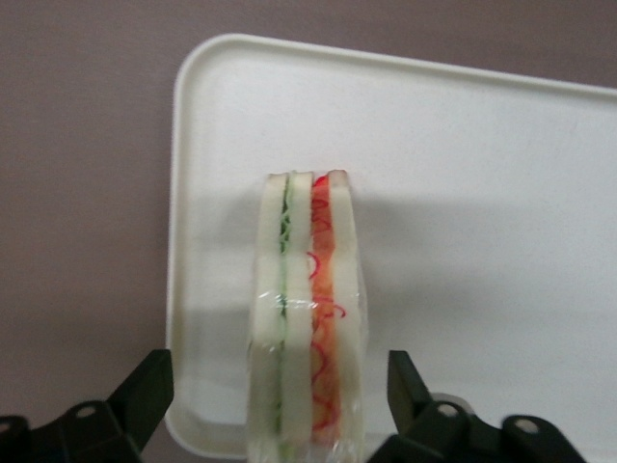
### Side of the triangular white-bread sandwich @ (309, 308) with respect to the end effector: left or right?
right

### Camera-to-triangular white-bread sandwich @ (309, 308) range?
about 15.0cm

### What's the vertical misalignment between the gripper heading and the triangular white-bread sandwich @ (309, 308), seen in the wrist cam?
2.6cm up

